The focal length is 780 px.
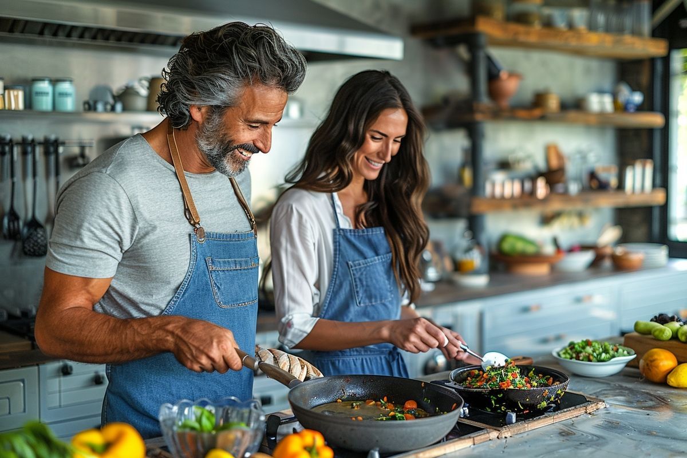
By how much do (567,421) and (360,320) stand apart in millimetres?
860

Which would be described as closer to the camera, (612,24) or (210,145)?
(210,145)

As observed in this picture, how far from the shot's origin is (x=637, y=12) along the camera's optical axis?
6094mm

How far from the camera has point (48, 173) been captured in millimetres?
3703

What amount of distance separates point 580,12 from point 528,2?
555 mm

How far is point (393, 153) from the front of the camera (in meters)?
2.70

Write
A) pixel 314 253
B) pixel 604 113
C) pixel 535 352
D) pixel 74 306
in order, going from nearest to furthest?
pixel 74 306 → pixel 314 253 → pixel 535 352 → pixel 604 113

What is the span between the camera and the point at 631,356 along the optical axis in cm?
254

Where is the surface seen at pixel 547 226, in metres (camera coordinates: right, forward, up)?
(1.61, 6.11, 0.02)

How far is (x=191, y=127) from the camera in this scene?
2180 millimetres

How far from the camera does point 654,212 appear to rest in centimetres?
643

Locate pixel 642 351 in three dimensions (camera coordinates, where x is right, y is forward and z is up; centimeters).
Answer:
(103, 269, -42)

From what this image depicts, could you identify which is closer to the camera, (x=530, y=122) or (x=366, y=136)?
(x=366, y=136)

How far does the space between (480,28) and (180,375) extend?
339 centimetres

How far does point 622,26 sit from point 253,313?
4764 mm

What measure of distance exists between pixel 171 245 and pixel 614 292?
4.02 metres

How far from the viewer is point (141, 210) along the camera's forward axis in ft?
6.73

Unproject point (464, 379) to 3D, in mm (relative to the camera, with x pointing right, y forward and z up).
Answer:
(349, 2250, -437)

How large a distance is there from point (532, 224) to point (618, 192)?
69 centimetres

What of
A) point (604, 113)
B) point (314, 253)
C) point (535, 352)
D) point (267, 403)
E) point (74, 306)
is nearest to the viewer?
point (74, 306)

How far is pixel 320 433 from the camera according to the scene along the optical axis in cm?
170

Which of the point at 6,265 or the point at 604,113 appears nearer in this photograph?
the point at 6,265

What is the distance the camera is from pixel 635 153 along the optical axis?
258 inches
